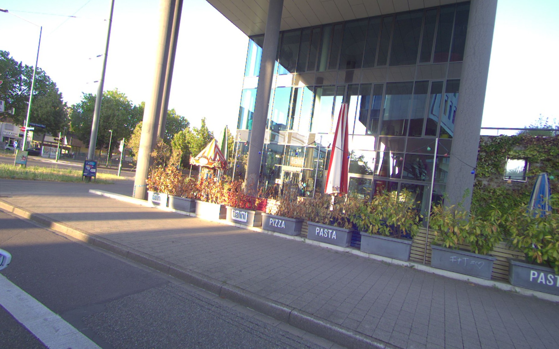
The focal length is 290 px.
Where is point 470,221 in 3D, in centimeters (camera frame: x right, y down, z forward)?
(370, 74, 562)

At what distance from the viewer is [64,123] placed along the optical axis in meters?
50.0

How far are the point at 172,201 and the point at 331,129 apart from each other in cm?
990

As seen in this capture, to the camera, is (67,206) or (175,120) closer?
(67,206)

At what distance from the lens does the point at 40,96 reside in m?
53.5

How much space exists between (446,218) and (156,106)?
10.8 metres

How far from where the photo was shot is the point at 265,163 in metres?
18.1

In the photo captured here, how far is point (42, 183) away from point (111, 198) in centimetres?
558

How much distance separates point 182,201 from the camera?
9.07 metres

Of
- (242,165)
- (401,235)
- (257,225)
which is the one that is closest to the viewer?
(401,235)

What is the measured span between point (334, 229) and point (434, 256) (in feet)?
6.75

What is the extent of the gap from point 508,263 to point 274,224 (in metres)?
4.93

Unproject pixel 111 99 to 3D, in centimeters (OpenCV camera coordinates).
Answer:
(-3465, -1627, 5888)

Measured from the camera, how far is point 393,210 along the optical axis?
5.99 meters

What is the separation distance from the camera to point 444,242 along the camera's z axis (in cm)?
594

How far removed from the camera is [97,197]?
10.9m

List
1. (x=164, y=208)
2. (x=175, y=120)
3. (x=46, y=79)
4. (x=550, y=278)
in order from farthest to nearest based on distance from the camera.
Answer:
(x=175, y=120) → (x=46, y=79) → (x=164, y=208) → (x=550, y=278)

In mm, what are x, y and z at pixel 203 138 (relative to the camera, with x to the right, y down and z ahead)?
(-8290, -4516, 30905)

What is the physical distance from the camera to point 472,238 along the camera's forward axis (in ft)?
17.4

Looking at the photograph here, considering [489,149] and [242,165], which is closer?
[242,165]

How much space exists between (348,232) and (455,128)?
415 cm

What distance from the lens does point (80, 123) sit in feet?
210

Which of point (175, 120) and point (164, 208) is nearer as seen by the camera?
point (164, 208)
